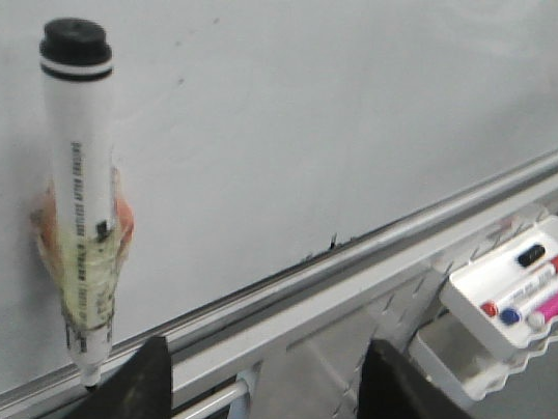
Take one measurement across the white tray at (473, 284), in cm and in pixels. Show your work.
Real span ≈ 10.0 cm
Opposite edges: (503, 245), (551, 327)
Span in the image = √((551 - 503)² + (327 - 245)²) = 95 px
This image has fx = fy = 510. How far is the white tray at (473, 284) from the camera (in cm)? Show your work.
Distance from the camera = focal length · real span / span in the image = 510 · 10.0 / 95 = 53.7 cm
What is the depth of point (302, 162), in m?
0.222
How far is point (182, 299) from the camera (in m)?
0.231
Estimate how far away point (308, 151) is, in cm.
22.0
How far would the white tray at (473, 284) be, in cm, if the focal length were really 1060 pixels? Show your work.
Distance from the camera = focal length · real span / span in the image = 1060 · 10.0 / 95 = 111.6 cm
